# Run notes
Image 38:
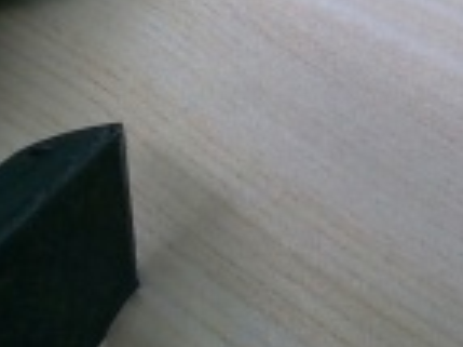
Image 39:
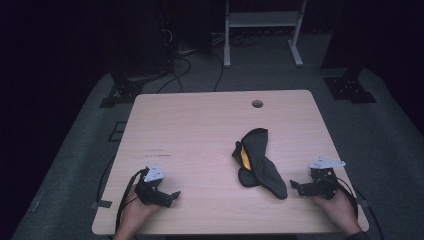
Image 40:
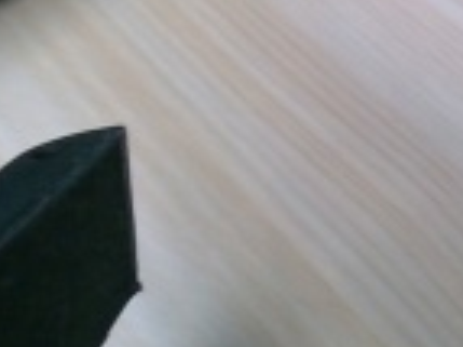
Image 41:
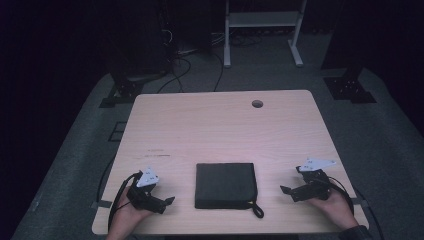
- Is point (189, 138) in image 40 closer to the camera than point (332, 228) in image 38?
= No.
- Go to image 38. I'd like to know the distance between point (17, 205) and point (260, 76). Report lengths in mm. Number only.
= 51
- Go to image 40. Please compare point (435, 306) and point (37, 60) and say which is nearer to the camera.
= point (435, 306)
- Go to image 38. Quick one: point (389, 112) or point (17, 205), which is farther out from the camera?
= point (389, 112)
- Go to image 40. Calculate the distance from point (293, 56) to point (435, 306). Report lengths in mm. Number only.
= 54
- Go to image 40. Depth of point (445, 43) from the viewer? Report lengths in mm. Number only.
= 128
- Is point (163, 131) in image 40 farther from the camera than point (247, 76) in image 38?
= Yes.
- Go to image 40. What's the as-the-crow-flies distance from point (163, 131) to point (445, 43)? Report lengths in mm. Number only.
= 55
